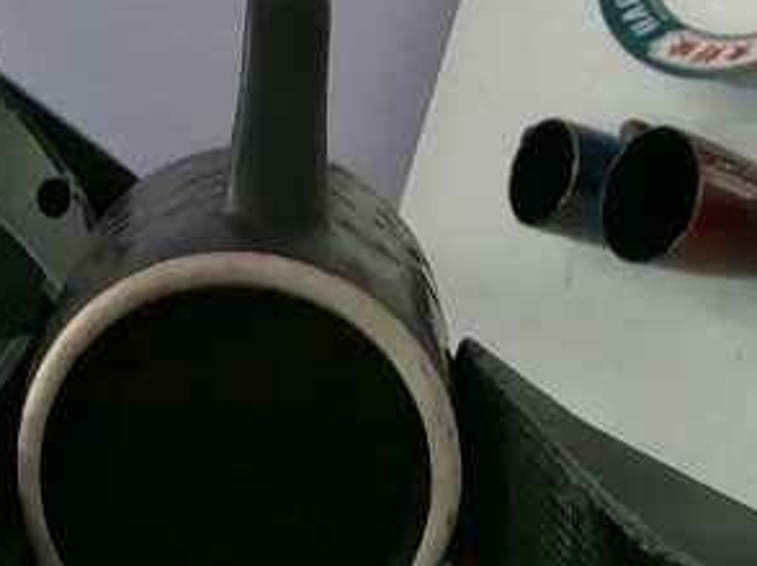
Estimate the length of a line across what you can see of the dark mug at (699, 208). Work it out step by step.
Real size ≈ 5.5 cm
Endpoints: (681, 265), (720, 148)
Apparent size = √((720 - 681)² + (265 - 148)²) = 123 px
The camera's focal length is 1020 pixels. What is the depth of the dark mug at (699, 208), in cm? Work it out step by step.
Distance = focal length × real size / apparent size = 1020 × 5.5 / 123 = 45.6 cm
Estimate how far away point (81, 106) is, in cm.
84.4
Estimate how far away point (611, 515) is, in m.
0.065
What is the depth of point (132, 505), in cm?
12.3
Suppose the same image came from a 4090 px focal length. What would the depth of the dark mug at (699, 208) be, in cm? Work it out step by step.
Distance = focal length × real size / apparent size = 4090 × 5.5 / 123 = 182.9 cm
